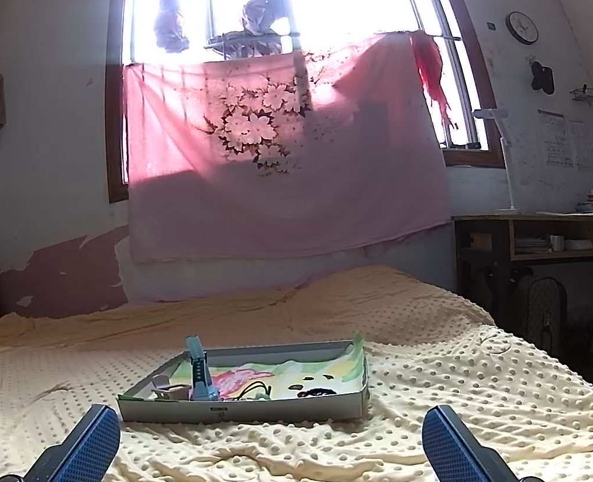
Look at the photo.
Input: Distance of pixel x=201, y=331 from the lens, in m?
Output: approx. 1.068 m
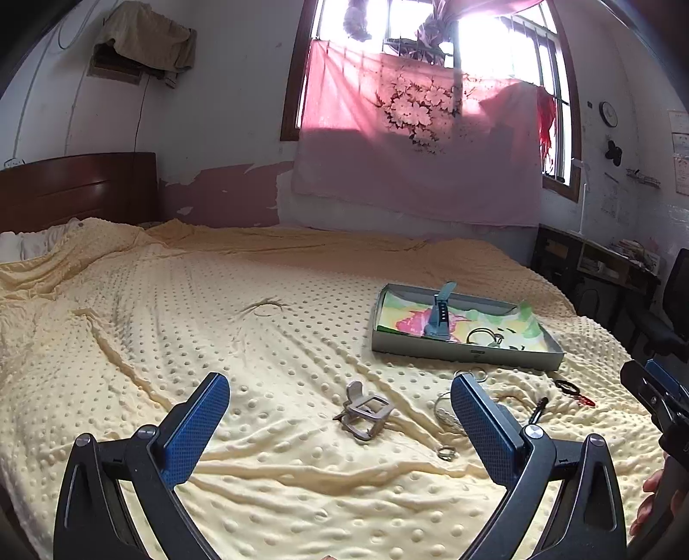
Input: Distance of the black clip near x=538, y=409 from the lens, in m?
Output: approx. 0.259 m
